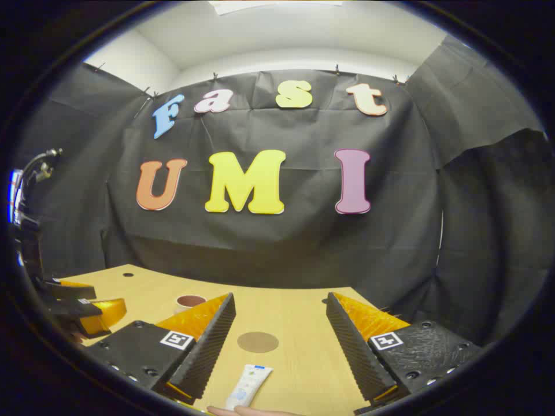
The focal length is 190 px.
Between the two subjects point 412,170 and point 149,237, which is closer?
point 412,170

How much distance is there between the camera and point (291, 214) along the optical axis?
28.88 inches

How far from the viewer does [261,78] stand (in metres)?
0.899

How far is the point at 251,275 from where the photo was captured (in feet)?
2.385

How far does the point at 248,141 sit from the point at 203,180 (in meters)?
0.301

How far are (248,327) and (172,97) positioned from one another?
5.363 feet

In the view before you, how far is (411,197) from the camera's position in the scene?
24.53 inches

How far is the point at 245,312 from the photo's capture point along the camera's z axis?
481mm

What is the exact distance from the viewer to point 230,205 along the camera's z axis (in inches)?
30.75

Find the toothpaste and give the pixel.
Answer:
[248, 386]

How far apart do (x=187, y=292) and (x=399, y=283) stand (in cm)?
86.3

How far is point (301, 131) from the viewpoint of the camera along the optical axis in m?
0.809

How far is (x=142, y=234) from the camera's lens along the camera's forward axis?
0.773m

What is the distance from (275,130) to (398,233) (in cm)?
76.4

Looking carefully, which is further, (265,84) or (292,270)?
(265,84)

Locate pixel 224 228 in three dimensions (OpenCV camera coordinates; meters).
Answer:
(-0.227, 0.098, 0.756)

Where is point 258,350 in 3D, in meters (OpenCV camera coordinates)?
(-0.048, 0.360, 0.291)

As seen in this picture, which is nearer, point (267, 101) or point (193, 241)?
point (193, 241)
